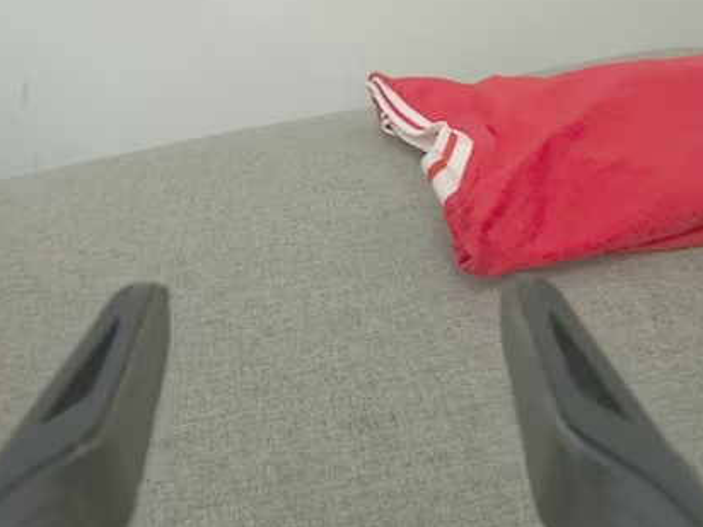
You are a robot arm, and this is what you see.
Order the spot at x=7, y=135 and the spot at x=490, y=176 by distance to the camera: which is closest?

It looks like the spot at x=490, y=176 is nearer.

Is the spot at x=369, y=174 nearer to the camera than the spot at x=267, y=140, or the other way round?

The spot at x=369, y=174 is the nearer one.

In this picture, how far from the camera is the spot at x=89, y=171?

0.467 m, roughly.

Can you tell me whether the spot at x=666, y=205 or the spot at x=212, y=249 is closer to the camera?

The spot at x=666, y=205 is in front.

